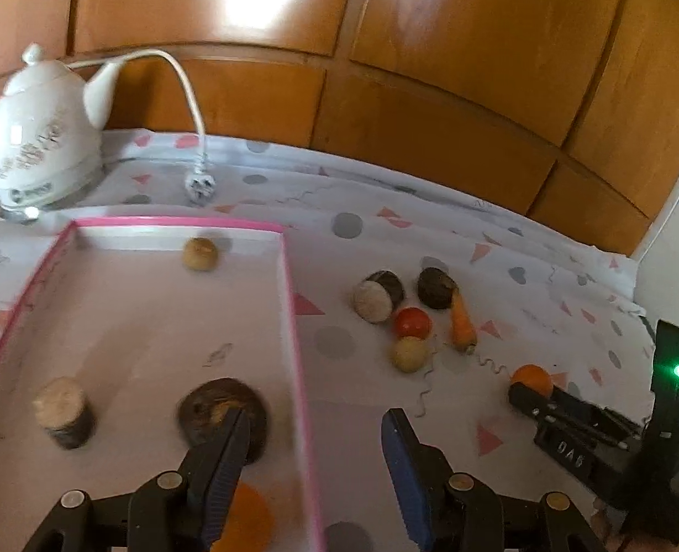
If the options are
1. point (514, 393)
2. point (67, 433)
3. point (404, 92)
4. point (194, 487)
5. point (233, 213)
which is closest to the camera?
point (194, 487)

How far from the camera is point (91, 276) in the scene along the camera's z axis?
21.5cm

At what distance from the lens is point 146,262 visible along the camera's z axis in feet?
0.789

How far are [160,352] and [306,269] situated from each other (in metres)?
0.143

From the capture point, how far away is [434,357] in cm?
25.8

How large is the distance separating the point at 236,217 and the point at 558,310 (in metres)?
0.405

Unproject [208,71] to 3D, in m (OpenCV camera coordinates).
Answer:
(-0.163, -0.276, 0.364)

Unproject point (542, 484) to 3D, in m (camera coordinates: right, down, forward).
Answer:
(0.160, 0.149, 0.187)

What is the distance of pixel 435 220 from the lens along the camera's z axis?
0.425 m

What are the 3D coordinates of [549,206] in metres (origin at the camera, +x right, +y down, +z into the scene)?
(0.385, -0.140, 0.529)

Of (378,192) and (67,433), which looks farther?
(378,192)

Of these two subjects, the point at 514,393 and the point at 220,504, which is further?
the point at 514,393

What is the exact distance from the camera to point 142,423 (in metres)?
0.149

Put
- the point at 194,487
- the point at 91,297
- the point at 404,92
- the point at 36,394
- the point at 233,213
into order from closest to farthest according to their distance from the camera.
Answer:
the point at 194,487 → the point at 36,394 → the point at 91,297 → the point at 233,213 → the point at 404,92

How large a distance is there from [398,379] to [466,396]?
0.059 metres

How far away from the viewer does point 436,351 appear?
263 mm

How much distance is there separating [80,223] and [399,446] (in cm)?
28.9

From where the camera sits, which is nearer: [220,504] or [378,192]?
[220,504]

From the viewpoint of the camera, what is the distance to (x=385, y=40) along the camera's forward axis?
36.1 cm

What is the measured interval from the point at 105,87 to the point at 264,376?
35.2 cm

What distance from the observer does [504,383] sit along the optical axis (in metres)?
0.258

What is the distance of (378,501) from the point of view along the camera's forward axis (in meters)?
0.155

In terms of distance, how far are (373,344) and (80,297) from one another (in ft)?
0.738
